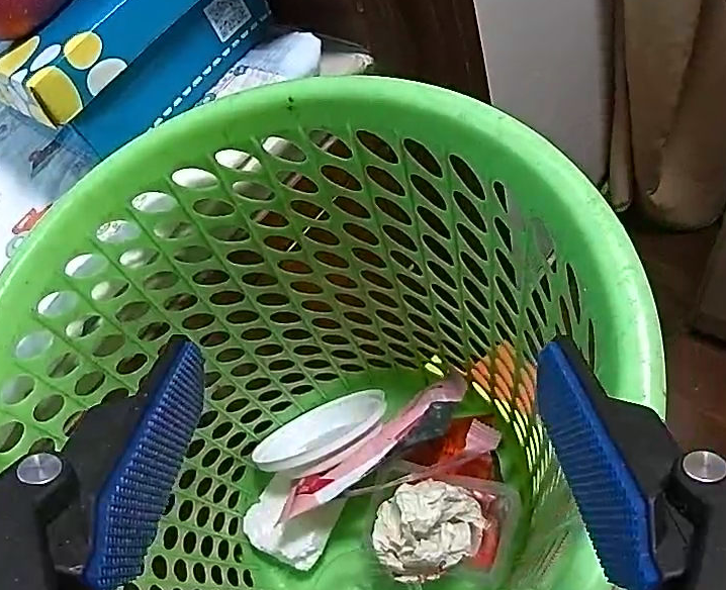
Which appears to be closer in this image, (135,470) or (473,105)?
(135,470)

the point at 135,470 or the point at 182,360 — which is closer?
the point at 135,470

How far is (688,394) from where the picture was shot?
0.749m

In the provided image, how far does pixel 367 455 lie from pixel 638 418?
0.267 metres

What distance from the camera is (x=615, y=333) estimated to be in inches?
6.81

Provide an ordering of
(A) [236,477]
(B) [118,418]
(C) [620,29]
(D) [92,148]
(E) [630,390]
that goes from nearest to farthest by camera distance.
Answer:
(B) [118,418]
(E) [630,390]
(D) [92,148]
(A) [236,477]
(C) [620,29]

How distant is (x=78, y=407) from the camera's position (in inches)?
11.12

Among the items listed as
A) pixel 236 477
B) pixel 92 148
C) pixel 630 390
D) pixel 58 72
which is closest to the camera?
pixel 630 390

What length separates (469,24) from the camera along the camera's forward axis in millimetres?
388

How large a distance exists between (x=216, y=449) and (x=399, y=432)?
0.402ft

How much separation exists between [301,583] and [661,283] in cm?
69.4

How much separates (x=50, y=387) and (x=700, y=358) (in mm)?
788

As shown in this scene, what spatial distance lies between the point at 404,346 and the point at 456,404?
0.059m

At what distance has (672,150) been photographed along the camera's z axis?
0.736 m

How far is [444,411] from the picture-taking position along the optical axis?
359 mm

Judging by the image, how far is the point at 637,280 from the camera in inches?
6.90

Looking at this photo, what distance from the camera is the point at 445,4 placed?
36.2 cm

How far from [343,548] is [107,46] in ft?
1.080

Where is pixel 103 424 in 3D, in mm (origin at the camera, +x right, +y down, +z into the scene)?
(-41, 22, 93)

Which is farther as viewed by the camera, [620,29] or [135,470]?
[620,29]

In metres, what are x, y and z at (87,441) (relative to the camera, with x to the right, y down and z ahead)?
(-0.042, 0.024, 0.089)

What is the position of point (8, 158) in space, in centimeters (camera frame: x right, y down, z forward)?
(-27.8, -9.7, 42.3)

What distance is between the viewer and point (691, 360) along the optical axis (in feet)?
2.527
